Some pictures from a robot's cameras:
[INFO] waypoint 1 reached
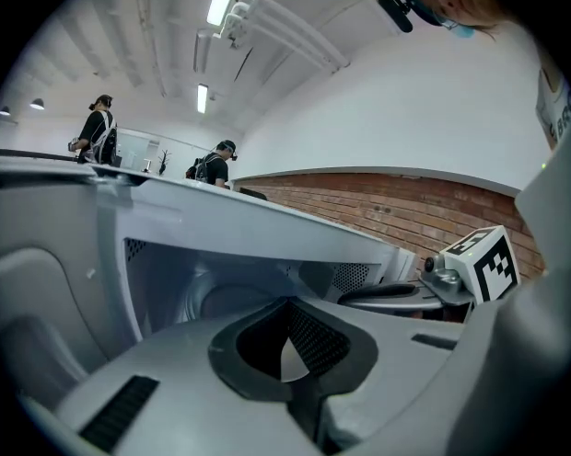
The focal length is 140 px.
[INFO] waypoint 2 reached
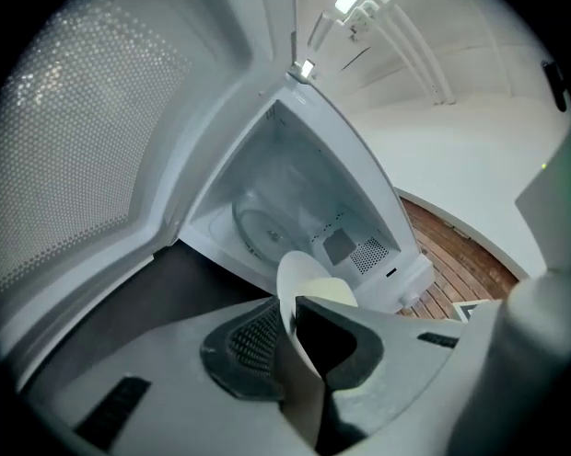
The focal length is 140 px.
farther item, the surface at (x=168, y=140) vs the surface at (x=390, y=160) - the surface at (x=390, y=160)
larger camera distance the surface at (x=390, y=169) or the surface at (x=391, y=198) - the surface at (x=390, y=169)
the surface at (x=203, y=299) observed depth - 146mm
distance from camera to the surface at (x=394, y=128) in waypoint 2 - 1175mm
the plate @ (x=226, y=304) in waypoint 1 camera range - 238mm
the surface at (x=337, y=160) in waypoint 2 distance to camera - 137mm
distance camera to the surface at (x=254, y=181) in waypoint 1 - 2628mm
